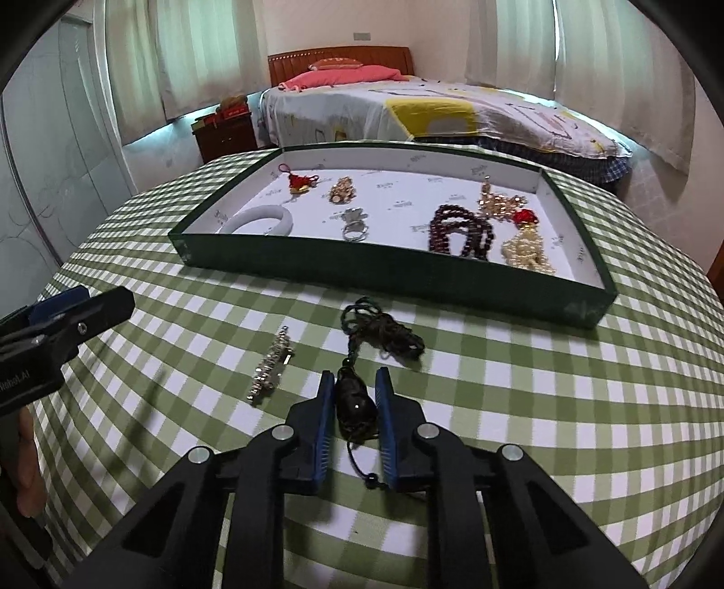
Measure the surface at x=144, y=161 to the surface at x=478, y=346, straight line. In cm, please.
277.0
Next: the surface at x=144, y=161 or the surface at x=330, y=415, which is closer to the camera?
surface at x=330, y=415
Please determine whether the surface at x=146, y=390 is closer to the camera than the surface at x=356, y=485.
nope
